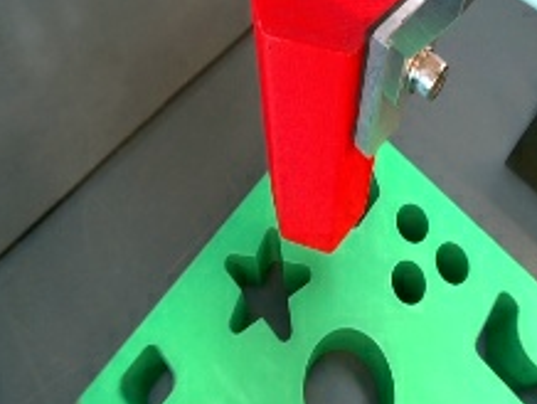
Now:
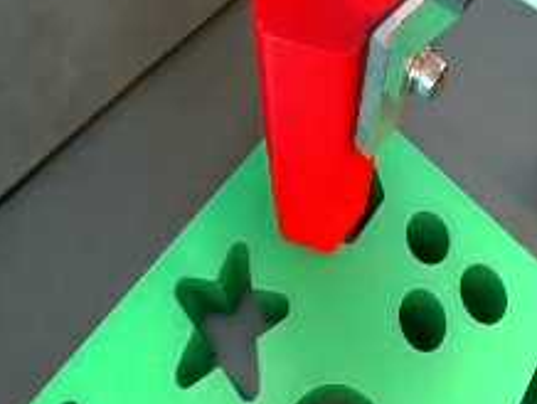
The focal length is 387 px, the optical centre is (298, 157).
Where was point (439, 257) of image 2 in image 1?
[421, 237]
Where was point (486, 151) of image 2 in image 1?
[458, 157]
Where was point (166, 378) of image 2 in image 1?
[222, 326]
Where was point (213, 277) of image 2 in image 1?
[253, 253]
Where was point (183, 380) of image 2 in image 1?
[234, 328]
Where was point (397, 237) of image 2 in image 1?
[389, 224]
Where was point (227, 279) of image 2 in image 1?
[261, 257]
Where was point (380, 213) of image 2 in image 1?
[377, 205]
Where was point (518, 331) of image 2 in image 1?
[477, 288]
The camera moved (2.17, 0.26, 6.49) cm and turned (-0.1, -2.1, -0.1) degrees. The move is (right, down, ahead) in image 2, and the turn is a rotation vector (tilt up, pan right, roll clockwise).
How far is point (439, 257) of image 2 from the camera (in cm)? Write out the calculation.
Same point in image 1: (421, 237)
Lens distortion: small, but non-square pixels can throw off triangulation
Depth by eye: about 21.1 cm
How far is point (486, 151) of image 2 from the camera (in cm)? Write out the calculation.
Same point in image 1: (458, 157)
Lens distortion: small
Without the rotation = (458, 157) rotated by (0.1, 2.1, 0.1) degrees = (475, 157)
Shift in x = 475 - 486 = -11 px
Pixels from centre = 475 - 298 = 177 px
Depth = (focal length * move right - pixels from centre * move ahead) / shift = (387 * 2.17 - 177 * 6.49) / (-11) = (839.79 - 1148.73) / (-11) = -308.94 / (-11) = 28.1 cm
